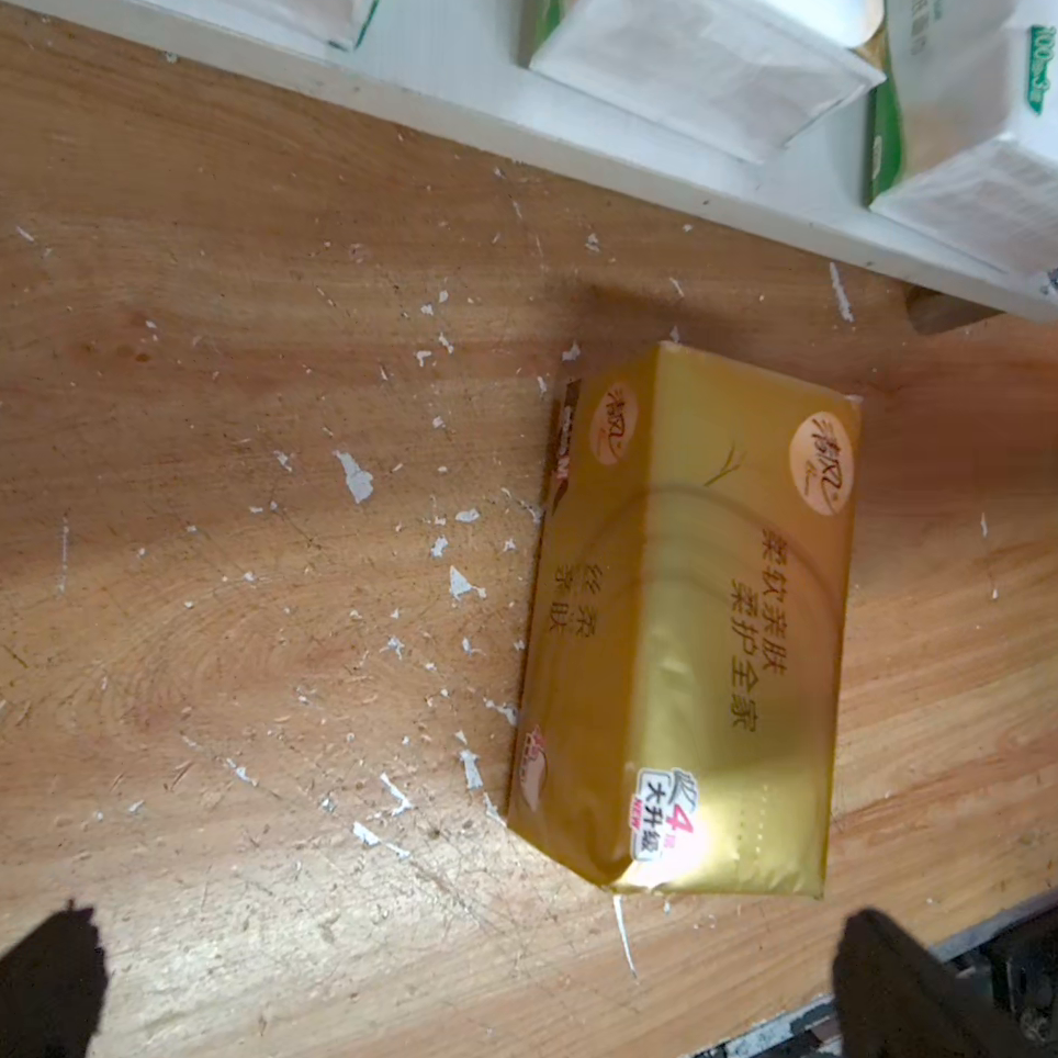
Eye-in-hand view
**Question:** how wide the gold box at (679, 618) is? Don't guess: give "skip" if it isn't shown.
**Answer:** About 10.4 centimeters across.

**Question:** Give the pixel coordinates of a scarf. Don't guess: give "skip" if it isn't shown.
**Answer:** skip

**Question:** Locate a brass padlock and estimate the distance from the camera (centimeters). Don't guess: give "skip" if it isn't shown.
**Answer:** skip

